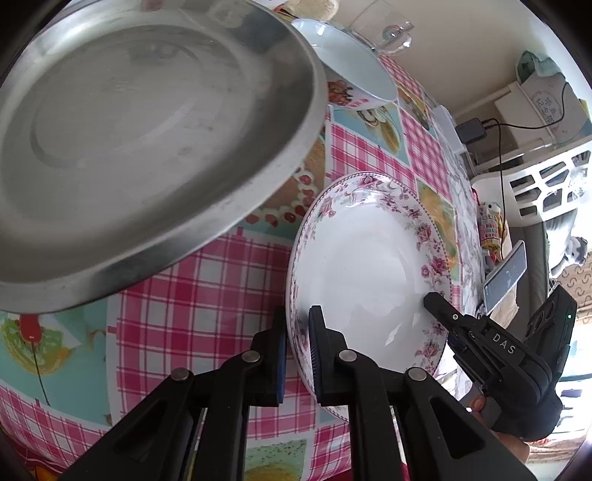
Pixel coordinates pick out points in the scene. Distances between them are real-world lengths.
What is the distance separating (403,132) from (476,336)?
259mm

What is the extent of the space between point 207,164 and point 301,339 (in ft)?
0.318

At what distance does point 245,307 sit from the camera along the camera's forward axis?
0.119 meters

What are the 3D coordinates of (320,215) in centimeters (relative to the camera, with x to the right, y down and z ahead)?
(1.5, -1.5, 13.5)

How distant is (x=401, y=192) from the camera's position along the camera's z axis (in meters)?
0.169

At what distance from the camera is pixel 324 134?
0.592ft

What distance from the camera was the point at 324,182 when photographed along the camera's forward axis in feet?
0.547

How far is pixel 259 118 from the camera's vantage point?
4.21 inches

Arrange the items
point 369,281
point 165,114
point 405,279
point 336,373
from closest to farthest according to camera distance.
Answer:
point 336,373 → point 165,114 → point 369,281 → point 405,279

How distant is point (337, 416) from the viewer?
0.103m

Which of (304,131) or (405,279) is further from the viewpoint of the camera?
(405,279)

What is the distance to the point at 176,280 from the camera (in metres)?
0.104

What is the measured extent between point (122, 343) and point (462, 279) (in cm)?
38.6

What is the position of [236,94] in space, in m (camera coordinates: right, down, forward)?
(-0.035, -0.089, 0.113)

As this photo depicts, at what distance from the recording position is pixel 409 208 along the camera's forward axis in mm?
179

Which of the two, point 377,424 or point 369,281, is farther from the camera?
point 369,281

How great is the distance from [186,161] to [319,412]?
17.1cm

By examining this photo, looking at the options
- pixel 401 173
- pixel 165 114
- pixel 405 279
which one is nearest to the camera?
pixel 165 114

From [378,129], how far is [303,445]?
31.0cm

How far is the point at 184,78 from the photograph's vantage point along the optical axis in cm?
9.7

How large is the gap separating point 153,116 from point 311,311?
133 millimetres

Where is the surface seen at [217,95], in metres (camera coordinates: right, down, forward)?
(-0.045, -0.085, 0.107)

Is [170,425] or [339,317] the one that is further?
[339,317]
